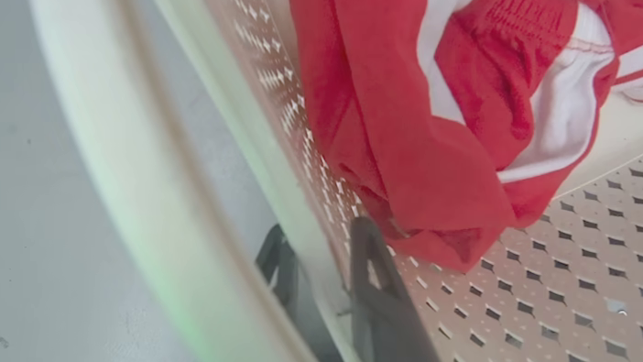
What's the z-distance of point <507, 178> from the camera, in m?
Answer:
0.193 meters
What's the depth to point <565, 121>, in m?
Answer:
0.192 meters
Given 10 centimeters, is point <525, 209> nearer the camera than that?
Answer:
no
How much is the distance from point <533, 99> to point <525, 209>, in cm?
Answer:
4.9 centimeters
